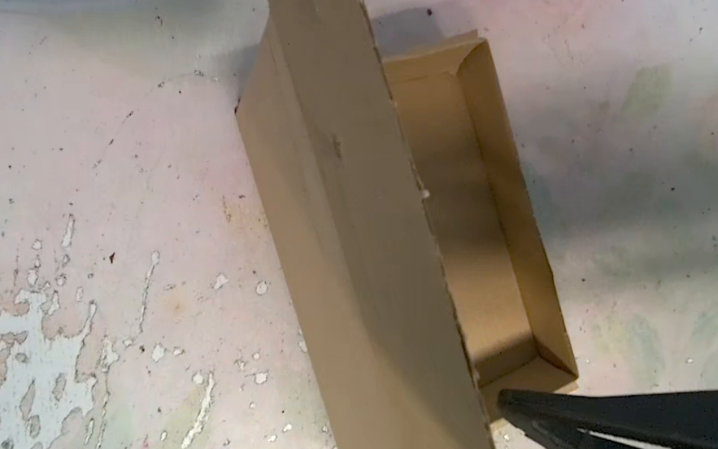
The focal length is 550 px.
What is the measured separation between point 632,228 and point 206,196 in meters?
0.288

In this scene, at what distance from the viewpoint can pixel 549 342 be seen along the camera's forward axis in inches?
13.76

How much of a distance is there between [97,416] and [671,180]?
1.299ft

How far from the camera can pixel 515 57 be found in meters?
0.358

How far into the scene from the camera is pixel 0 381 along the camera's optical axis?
298mm

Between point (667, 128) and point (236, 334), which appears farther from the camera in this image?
point (667, 128)

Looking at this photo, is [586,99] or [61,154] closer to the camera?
[61,154]

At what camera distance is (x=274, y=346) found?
0.328 metres

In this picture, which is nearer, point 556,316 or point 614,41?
point 556,316

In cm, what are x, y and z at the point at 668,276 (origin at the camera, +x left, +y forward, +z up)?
(-22.4, 38.6, -3.6)

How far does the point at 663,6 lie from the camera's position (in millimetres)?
383

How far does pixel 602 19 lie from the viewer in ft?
1.222

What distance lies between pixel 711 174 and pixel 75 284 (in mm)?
429

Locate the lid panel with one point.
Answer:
(365, 216)

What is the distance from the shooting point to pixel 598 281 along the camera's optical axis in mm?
374

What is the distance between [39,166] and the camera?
300mm

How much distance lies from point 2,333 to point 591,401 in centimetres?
28.8

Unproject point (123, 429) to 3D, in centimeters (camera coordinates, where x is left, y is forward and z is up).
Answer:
(12.8, 31.1, -10.4)
